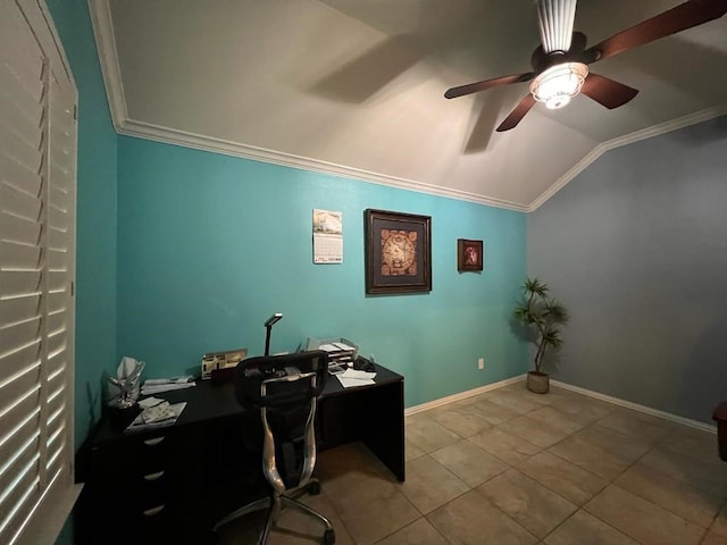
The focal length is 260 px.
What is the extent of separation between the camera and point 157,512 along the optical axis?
1137 mm

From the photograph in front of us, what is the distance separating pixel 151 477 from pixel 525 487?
2.07 metres

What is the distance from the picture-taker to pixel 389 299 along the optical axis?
8.15ft

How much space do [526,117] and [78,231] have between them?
299 centimetres

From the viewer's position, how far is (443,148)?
232 cm

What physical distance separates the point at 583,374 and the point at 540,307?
0.84 m

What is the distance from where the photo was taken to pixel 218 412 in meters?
1.27

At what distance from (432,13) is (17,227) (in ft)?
6.10

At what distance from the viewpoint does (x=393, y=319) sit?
8.20 ft

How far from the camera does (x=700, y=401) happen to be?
227cm

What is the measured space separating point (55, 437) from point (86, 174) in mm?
971

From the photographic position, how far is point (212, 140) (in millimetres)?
1791

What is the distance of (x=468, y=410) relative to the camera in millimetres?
2629

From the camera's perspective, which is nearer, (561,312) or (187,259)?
(187,259)

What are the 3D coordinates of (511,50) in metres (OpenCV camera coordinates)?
(0.90, -1.35, 1.59)

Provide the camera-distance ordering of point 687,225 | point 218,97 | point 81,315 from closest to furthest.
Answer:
point 81,315, point 218,97, point 687,225

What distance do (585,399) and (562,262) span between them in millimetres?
1527

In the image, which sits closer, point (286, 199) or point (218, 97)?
point (218, 97)

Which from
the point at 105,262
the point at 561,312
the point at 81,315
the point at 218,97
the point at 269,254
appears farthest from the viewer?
the point at 561,312

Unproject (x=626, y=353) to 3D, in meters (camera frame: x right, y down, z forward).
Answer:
(2.71, 0.84, 2.69)

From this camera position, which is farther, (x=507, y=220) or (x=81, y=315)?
(x=507, y=220)

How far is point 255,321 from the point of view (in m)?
1.92

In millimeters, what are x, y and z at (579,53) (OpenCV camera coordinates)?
(997, -1007, 1202)
